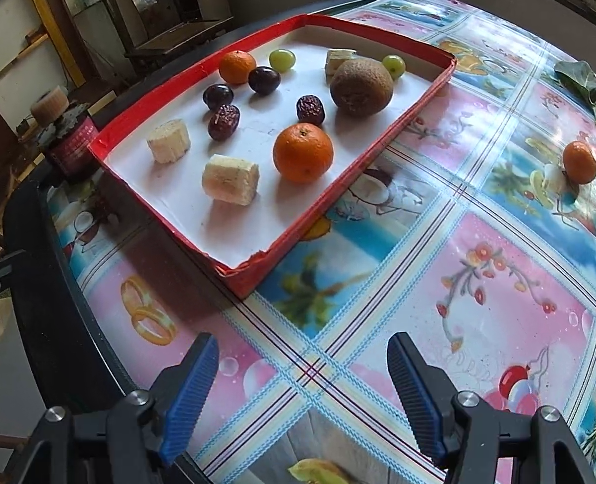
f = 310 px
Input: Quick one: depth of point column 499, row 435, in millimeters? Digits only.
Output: 52
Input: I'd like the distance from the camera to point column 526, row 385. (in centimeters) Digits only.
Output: 11.6
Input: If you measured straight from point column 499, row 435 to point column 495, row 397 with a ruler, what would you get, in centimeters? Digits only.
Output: 8.6
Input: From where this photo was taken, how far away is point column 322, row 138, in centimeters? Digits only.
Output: 17.0
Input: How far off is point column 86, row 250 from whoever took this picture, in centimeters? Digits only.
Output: 18.1
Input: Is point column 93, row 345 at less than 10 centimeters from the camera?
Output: no
